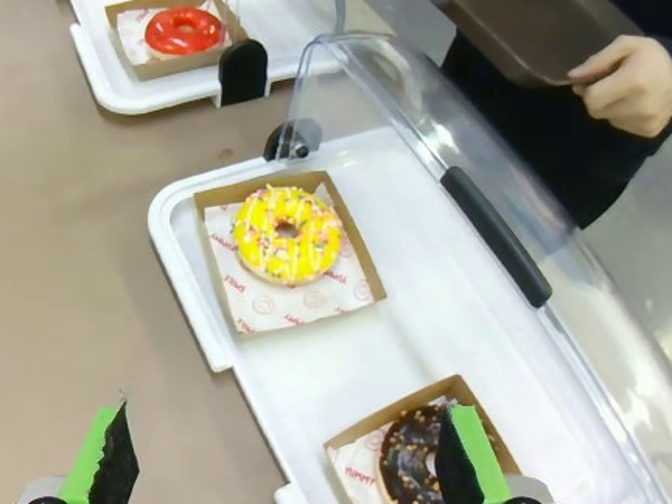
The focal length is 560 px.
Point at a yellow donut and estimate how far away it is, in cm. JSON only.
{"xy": [288, 234], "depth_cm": 47.9}
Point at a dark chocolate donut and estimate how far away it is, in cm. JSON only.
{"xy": [413, 436], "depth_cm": 38.6}
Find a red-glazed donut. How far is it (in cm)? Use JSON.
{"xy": [181, 31], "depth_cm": 60.9}
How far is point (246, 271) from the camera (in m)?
0.476
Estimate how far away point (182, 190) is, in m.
0.495
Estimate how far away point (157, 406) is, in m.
0.416
